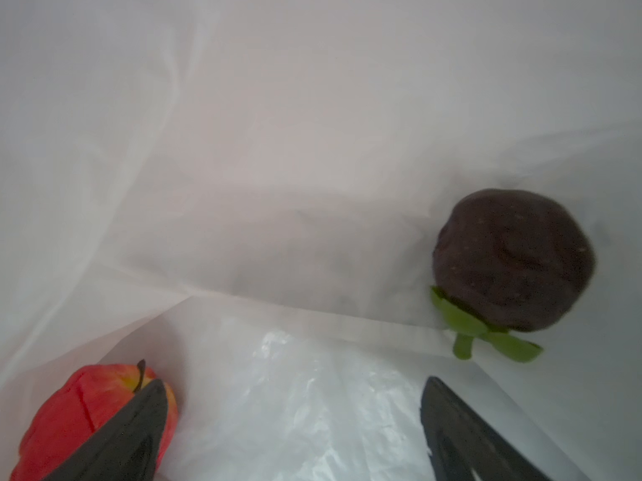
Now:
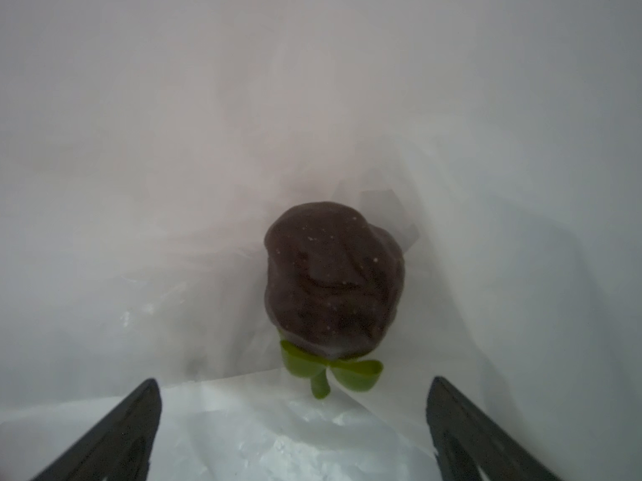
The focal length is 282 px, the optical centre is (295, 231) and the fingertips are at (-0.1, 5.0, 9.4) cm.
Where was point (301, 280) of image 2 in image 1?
[497, 249]
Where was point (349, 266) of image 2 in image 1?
[552, 248]
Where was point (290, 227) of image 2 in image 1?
[495, 204]
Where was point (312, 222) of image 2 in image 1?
[520, 204]
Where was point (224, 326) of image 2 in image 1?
[372, 276]
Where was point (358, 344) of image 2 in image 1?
[540, 317]
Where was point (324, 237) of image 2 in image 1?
[532, 218]
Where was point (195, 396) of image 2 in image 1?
[337, 324]
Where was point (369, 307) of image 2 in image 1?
[562, 288]
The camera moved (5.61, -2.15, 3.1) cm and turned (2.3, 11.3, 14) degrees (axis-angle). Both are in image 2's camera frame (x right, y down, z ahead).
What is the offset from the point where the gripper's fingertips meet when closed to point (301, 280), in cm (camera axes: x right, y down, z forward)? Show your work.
Match in image 1: (497, 249)
Lens distortion: small
Without the rotation = (497, 249) rotated by (-2.3, -11.3, -14) degrees = (423, 220)
Shift in x = 423 − 301 = 122 px
Pixels from centre = 423 − 295 = 128 px
Depth = (focal length × move right − pixels from centre × move ahead) ÷ shift = (282 × 5.61 − 128 × 3.1) ÷ 122 = (1582.02 − 396.8) ÷ 122 = 1185.22 ÷ 122 = 9.7 cm
Right of the camera = (x − centre x) × depth ÷ focal length = (301 − 295) × 9.7 ÷ 282 = 0.2 cm
Down from the camera = (y − centre y) × depth ÷ focal length = (280 − 231) × 9.7 ÷ 282 = 1.7 cm
Offset = (right, down, depth) − fingertips = (0.2, 1.7, 9.7) − (-0.1, 5.0, 9.4) = (0.3, -3.3, 0.3) cm
Between the fingers? no
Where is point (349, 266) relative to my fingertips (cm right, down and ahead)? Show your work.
Match in image 1: (552, 248)
Lens distortion: small
Without the rotation = (552, 248) rotated by (-2.3, -11.3, -14) degrees = (463, 208)
Shift in x = 463 − 349 = 114 px
Pixels from centre = 463 − 295 = 168 px
Depth = (focal length × move right − pixels from centre × move ahead) ÷ shift = (282 × 5.61 − 168 × 3.1) ÷ 114 = (1582.02 − 520.8) ÷ 114 = 1061.22 ÷ 114 = 9.3 cm
Right of the camera = (x − centre x) × depth ÷ focal length = (349 − 295) × 9.3 ÷ 282 = 1.8 cm
Down from the camera = (y − centre y) × depth ÷ focal length = (266 − 231) × 9.3 ÷ 282 = 1.2 cm
Offset = (right, down, depth) − fingertips = (1.8, 1.2, 9.3) − (-0.1, 5.0, 9.4) = (1.9, -3.8, -0.1) cm
Between the fingers? no
